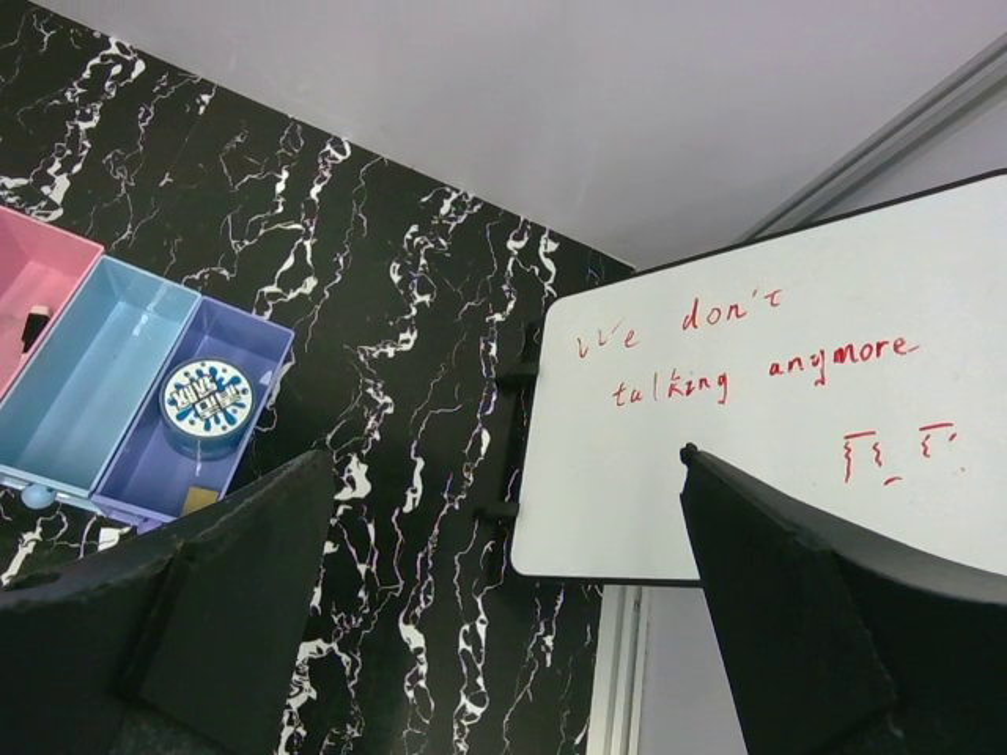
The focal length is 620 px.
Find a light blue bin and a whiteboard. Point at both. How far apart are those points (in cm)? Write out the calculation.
Light blue bin: at (71, 405), depth ≈ 47.1 cm
Whiteboard: at (872, 313), depth ≈ 44.7 cm
Offset across the image ≈ 60.8 cm
Depth offset = 47.1 - 44.7 = 2.4 cm
Total distance = √(offset across the image² + depth offset²) = √(60.8² + 2.4²) = 60.8 cm
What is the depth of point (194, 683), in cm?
8.5
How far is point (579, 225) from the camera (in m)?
0.725
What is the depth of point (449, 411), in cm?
60.2
